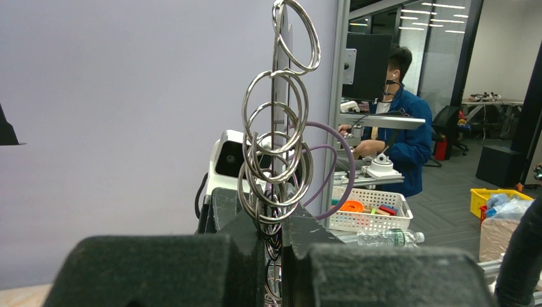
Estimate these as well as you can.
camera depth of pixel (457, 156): 446.5 cm
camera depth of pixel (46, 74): 65.2 cm
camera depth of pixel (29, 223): 74.0 cm
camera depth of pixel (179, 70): 71.9 cm
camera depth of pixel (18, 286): 77.4 cm
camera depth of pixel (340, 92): 82.0 cm
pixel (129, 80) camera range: 69.9 cm
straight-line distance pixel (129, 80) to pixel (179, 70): 12.8 cm
